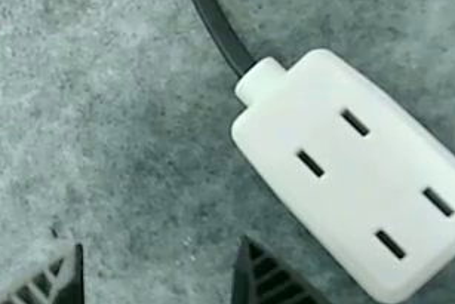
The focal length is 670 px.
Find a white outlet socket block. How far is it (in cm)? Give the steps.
Position in the image: (394, 206)
Endpoints: (255, 67), (450, 262)
Apparent span = √((450 − 255)² + (262 − 67)²) = 276 px
Real span ≈ 5.4 cm
Distance = focal length × real span / apparent span = 670 × 5.4 / 276 = 13.1 cm
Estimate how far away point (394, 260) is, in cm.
12.7
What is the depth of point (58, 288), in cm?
11.0
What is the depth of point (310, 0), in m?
0.16
